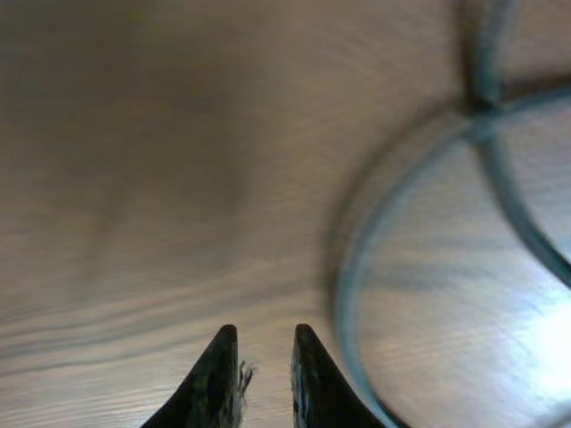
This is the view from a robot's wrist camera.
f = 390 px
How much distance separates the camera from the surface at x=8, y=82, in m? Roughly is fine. In this image, the depth of the surface at x=8, y=82 is roughly 0.15 m.
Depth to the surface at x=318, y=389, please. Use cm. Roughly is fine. Along the camera's viewing axis, the surface at x=318, y=389 is 7 cm out.
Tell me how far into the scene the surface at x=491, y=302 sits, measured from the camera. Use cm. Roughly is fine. The surface at x=491, y=302 has a depth from the camera of 14 cm.
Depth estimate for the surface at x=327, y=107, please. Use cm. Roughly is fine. The range from the camera to the surface at x=327, y=107 is 13 cm.
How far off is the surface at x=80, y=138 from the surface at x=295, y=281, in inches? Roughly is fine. Going straight from the surface at x=295, y=281 to the surface at x=80, y=138 covers 4 in.
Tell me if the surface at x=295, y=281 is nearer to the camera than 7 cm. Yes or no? no
